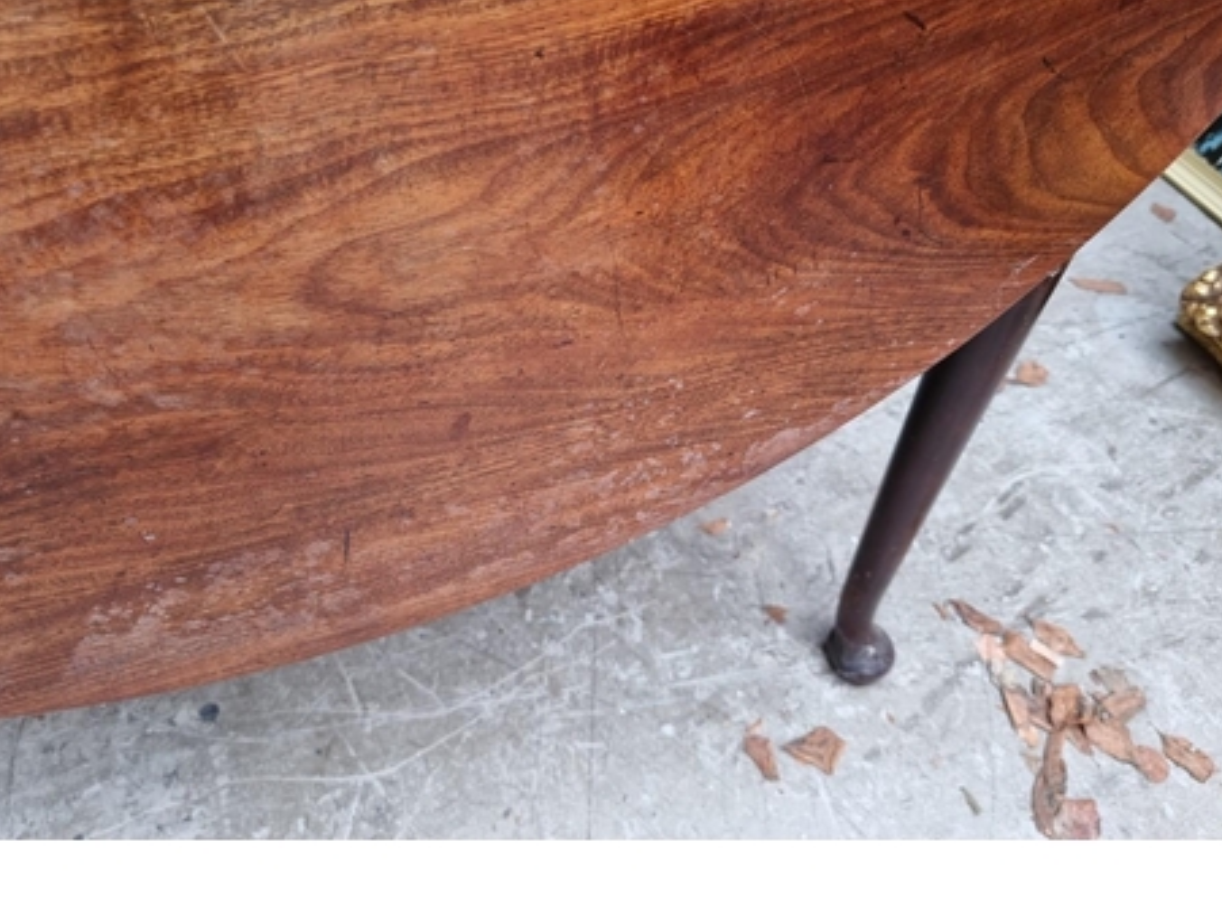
Looking at this photo, what's the depth of the dark stained leg seen at (922, 478) (m)?
1.7
Before the grasp: does the dark stained leg seen at (922, 478) fit within a 0.026 m grip aperture?
No
